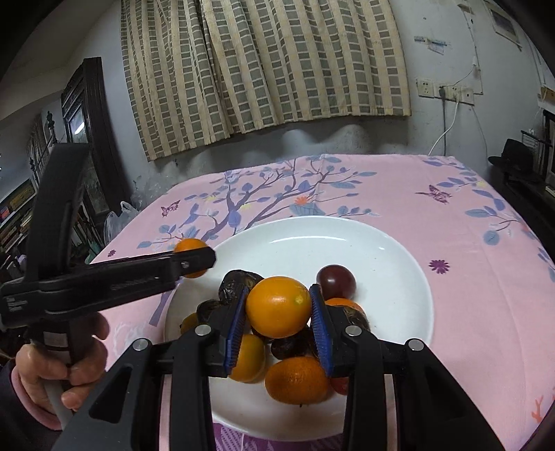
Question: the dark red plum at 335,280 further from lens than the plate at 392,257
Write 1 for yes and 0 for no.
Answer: 0

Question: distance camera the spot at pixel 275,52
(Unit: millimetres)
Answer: 676 mm

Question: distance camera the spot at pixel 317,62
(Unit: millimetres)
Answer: 642 mm

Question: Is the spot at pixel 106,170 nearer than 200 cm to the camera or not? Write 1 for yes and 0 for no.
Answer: 1

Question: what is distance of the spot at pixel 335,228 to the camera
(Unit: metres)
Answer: 0.262 m

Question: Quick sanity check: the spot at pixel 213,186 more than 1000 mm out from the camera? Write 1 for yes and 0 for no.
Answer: 0

